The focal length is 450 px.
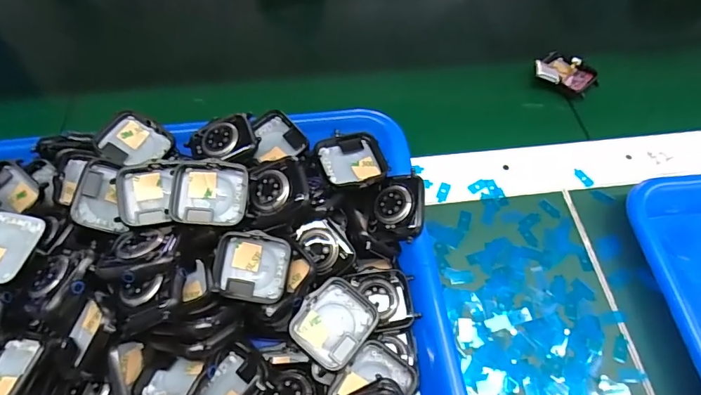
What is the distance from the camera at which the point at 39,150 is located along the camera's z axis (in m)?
0.293

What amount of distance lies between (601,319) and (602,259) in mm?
42

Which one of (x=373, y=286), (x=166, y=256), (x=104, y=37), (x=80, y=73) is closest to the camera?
(x=166, y=256)

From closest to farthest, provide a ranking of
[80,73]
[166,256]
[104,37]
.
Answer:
[166,256] → [80,73] → [104,37]

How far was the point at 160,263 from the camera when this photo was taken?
0.756ft

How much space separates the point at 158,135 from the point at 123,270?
110 mm

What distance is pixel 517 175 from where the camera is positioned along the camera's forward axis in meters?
0.335

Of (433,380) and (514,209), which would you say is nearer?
(433,380)

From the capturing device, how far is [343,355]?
24.1 centimetres

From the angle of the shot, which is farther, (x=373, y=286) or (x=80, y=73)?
(x=80, y=73)

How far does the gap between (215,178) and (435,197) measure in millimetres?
153

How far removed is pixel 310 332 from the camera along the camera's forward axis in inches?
9.65

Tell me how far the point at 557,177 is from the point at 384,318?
178mm

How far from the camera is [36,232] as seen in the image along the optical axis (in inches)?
9.72

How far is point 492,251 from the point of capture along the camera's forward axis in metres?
0.304

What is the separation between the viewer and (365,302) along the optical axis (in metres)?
0.254

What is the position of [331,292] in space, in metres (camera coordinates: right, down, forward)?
(-0.011, 0.053, 0.254)

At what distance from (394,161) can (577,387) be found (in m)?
0.176

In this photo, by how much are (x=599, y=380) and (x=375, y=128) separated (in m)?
0.209

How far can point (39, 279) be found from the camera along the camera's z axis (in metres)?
0.234

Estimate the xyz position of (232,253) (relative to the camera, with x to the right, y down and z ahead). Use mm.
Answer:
(-68, 32, 259)

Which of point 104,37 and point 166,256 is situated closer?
point 166,256

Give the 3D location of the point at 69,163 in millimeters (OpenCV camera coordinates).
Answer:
(-176, -21, 281)
